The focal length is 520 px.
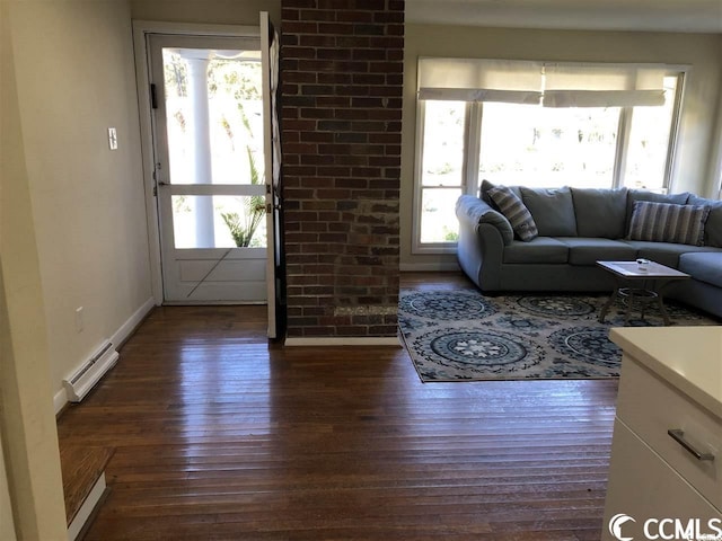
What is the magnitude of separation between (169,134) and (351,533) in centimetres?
318

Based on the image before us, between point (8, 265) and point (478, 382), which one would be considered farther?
point (478, 382)

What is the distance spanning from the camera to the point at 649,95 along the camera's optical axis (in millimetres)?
5016

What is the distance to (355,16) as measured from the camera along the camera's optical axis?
9.64 feet

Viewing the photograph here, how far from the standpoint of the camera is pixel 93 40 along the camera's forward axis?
9.56 ft

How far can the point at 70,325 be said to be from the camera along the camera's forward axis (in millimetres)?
2613

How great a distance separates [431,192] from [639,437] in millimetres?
4232

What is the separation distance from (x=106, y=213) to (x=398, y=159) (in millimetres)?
1771

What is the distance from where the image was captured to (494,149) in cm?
514

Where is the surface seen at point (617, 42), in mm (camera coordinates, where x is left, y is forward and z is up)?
(-2443, 4938, 2175)

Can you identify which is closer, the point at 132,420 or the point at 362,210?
the point at 132,420

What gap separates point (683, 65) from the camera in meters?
5.02

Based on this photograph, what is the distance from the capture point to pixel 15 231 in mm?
893

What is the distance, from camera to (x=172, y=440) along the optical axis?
7.32 feet

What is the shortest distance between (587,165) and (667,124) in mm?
897

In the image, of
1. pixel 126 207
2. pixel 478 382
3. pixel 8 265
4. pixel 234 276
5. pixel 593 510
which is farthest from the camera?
pixel 234 276

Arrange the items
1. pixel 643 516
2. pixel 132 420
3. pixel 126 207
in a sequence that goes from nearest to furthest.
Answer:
pixel 643 516 < pixel 132 420 < pixel 126 207

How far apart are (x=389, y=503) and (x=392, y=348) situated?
57.8 inches

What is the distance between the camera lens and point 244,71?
3.82m

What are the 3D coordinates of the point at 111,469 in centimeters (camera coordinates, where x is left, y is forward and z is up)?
(97, 202, -78)

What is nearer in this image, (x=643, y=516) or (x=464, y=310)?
(x=643, y=516)

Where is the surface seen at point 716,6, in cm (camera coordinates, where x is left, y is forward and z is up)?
(-272, 396, 202)

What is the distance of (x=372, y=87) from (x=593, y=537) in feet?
8.05
